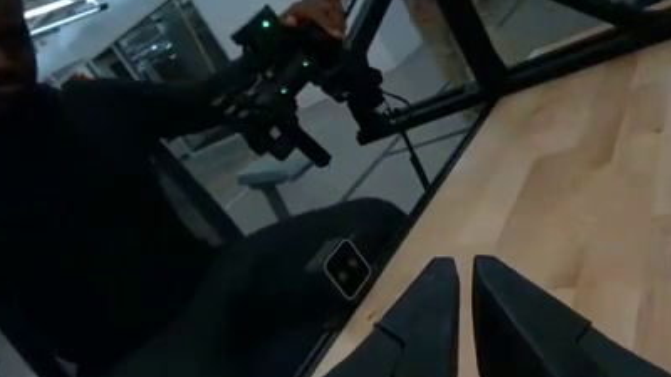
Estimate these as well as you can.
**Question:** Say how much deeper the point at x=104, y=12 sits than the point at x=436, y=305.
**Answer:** about 497.2 cm

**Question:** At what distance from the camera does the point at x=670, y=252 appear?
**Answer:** about 32.2 cm

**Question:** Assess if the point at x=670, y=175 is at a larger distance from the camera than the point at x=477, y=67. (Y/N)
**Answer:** N

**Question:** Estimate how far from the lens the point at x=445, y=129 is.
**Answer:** about 83.2 cm

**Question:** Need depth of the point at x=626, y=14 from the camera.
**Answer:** about 63.4 cm

